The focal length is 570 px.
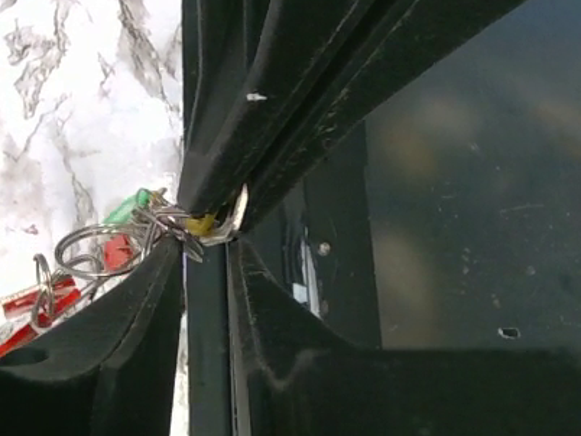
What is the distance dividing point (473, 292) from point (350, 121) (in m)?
0.461

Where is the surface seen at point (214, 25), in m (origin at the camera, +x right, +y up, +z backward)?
(-0.015, 0.039, -0.112)

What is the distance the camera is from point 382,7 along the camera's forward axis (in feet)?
0.264

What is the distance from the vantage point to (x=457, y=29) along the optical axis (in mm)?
83

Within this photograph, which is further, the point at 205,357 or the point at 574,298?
the point at 574,298

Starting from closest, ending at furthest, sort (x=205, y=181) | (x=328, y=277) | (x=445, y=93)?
(x=205, y=181), (x=328, y=277), (x=445, y=93)

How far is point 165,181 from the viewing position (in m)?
0.417

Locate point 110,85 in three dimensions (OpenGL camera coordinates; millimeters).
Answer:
(-135, 99, -409)

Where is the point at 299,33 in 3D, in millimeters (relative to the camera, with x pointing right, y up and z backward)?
(1, 27, -81)

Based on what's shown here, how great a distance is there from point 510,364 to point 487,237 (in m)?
0.533

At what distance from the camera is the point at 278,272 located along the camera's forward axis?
44.7cm

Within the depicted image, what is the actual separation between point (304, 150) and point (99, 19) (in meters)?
0.373

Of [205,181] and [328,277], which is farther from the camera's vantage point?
[328,277]

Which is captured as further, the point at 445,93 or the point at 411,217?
the point at 445,93

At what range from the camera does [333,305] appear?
0.459 metres

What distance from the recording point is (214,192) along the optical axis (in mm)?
108

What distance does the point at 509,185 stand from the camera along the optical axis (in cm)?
56.4

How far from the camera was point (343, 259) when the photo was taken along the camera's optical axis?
470mm

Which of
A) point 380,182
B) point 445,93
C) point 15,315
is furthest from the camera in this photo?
point 445,93

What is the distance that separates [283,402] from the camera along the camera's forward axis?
4.0 cm

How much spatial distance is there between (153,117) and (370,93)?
35.3cm

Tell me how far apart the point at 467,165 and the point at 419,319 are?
15.5 cm

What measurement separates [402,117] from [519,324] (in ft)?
0.704
